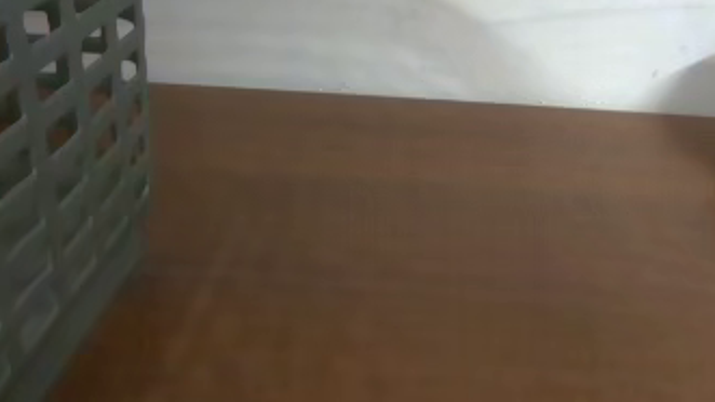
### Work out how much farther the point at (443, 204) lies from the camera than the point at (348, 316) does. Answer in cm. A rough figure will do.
About 10 cm.

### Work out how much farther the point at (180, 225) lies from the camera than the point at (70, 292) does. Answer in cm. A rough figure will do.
About 13 cm.

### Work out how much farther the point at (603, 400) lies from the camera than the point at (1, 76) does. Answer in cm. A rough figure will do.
About 7 cm.

